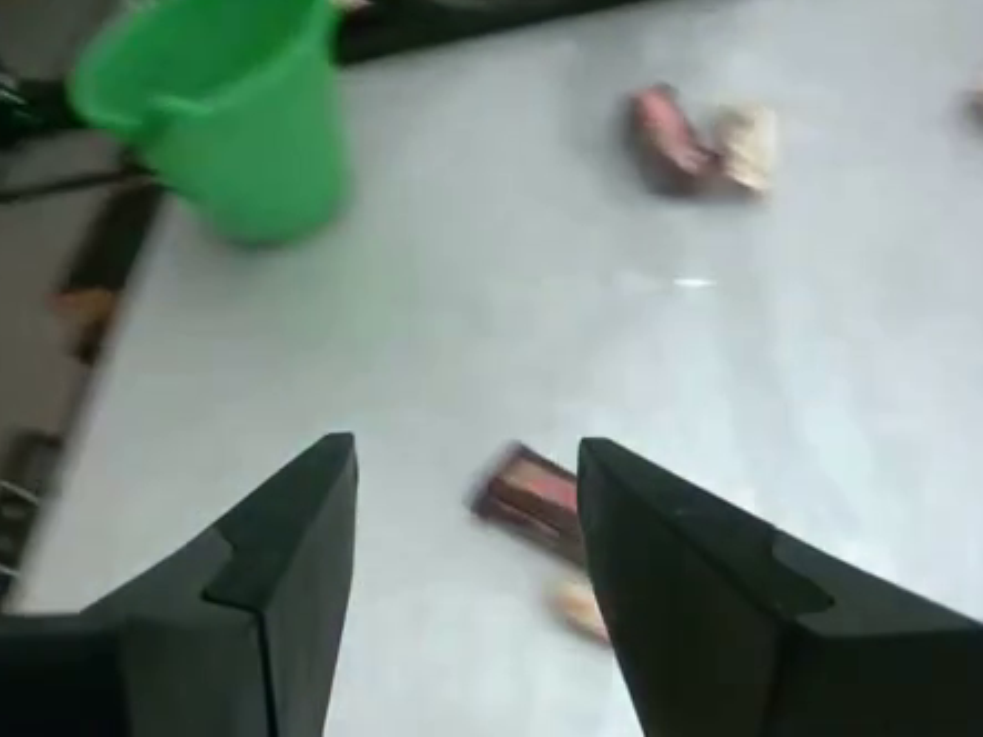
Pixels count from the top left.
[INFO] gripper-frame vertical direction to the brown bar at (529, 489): down
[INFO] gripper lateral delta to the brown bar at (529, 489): right 1.9 in
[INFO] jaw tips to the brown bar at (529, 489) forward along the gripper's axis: 7.4 in
